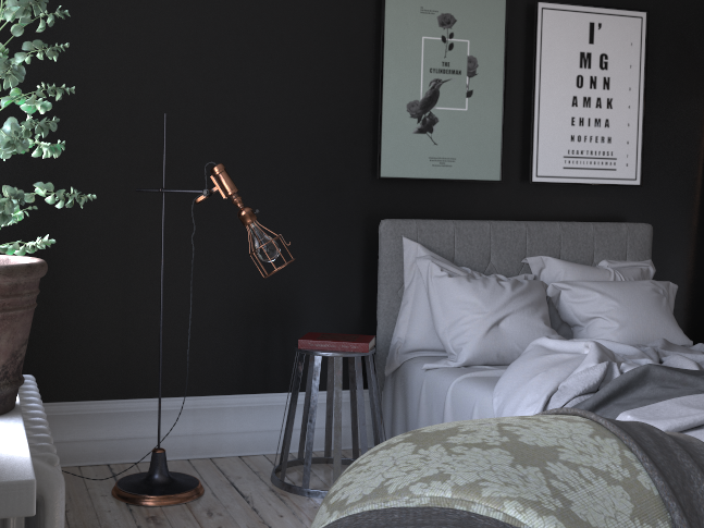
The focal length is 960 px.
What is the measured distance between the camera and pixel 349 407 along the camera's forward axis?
5472 mm

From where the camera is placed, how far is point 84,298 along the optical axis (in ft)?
16.1

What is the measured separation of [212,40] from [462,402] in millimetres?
2268

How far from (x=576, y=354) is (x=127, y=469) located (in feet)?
7.04

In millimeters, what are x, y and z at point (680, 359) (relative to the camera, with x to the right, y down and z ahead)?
(1431, 416, 4346)

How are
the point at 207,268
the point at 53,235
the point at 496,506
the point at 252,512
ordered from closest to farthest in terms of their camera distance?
the point at 496,506, the point at 252,512, the point at 53,235, the point at 207,268

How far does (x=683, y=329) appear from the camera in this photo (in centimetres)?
631

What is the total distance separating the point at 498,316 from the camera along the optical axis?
16.2ft

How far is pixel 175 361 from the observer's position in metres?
5.10

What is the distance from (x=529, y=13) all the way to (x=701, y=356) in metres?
2.28

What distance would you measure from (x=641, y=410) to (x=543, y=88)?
8.99 feet

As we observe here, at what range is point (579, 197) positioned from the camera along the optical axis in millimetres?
5951

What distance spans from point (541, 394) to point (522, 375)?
0.81 feet

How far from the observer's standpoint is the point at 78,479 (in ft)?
15.4

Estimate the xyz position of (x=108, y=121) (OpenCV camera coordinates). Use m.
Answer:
(-1.25, -0.73, 4.87)

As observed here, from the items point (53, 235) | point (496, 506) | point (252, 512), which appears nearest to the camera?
point (496, 506)

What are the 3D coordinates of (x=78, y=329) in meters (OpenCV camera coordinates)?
(-1.41, 0.34, 4.90)

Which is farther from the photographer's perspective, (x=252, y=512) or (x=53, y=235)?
(x=53, y=235)

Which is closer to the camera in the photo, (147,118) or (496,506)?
(496,506)

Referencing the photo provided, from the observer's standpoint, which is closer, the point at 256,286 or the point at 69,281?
the point at 69,281

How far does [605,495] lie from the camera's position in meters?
1.12

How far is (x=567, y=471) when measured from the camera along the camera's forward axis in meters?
1.12

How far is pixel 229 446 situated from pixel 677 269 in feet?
10.0
